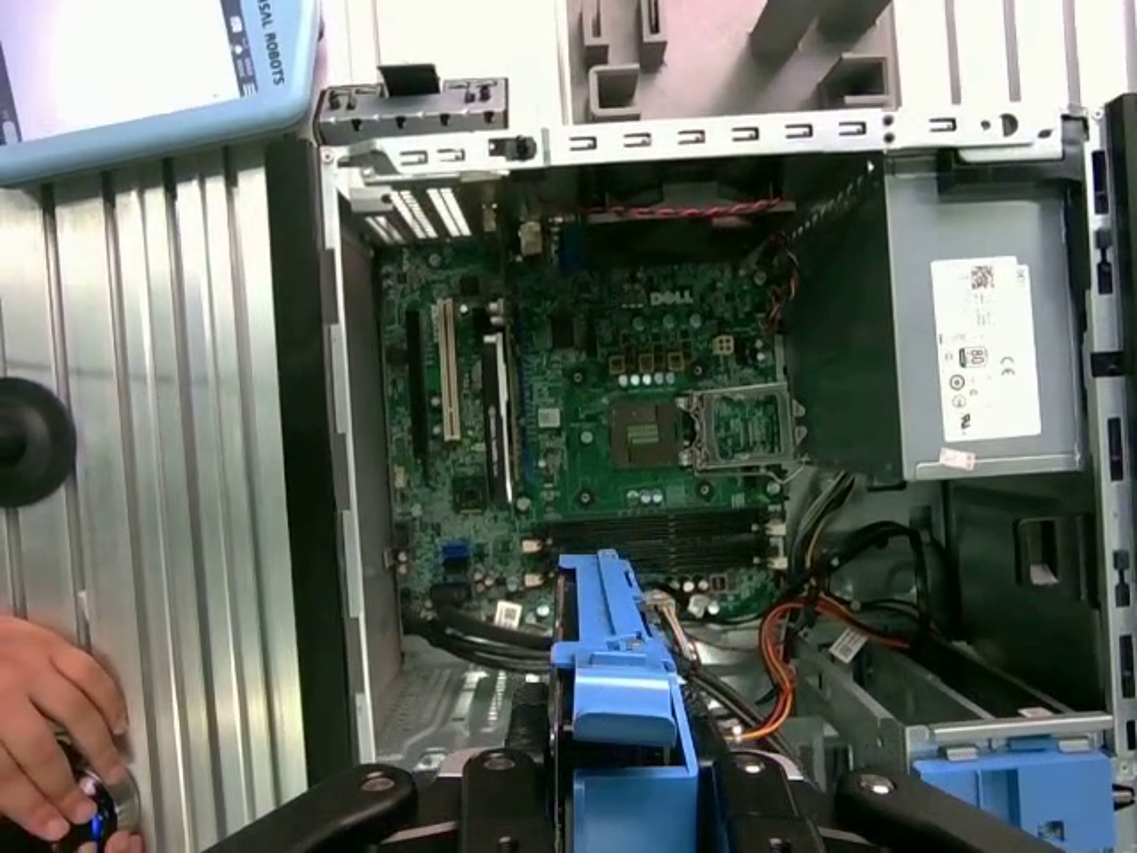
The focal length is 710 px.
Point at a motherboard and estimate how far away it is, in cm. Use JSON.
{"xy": [578, 409], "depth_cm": 43.9}
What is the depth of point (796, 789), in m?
0.108
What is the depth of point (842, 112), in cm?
28.3
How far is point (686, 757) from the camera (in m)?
0.118
